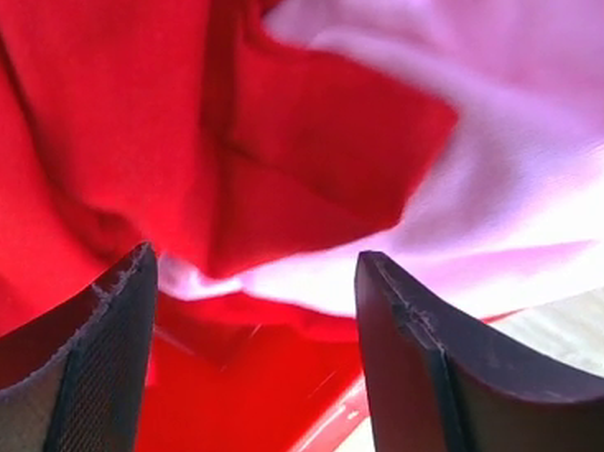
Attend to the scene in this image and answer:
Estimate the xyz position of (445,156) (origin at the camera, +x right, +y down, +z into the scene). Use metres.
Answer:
(0.031, -0.015, 0.141)

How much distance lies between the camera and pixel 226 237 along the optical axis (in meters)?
0.173

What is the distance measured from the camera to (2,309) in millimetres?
202

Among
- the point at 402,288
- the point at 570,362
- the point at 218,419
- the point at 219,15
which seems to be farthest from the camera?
the point at 570,362

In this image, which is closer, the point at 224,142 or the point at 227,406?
the point at 224,142

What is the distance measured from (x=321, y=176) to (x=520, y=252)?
0.049 metres

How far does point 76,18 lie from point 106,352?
0.081 meters

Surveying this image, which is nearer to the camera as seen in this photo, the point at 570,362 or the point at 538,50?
the point at 538,50

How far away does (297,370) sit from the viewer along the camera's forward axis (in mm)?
241

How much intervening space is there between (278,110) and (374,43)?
2.8 cm

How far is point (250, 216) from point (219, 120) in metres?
0.026

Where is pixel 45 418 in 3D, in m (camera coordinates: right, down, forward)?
(-0.028, 0.021, 0.070)

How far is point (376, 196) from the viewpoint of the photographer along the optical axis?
5.95 inches

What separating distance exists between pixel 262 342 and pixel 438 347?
0.188 meters

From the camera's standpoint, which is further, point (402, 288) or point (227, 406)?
point (227, 406)

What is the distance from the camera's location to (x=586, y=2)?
0.121 m

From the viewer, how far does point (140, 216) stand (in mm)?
170

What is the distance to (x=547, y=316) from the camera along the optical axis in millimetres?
299

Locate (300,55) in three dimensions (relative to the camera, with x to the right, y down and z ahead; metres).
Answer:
(0.000, -0.040, 0.150)

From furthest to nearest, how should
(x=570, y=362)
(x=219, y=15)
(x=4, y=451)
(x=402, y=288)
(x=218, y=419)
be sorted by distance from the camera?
(x=570, y=362)
(x=218, y=419)
(x=219, y=15)
(x=402, y=288)
(x=4, y=451)

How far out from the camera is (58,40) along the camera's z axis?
142 millimetres

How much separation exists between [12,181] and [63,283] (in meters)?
0.037

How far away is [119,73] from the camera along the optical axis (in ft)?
0.480
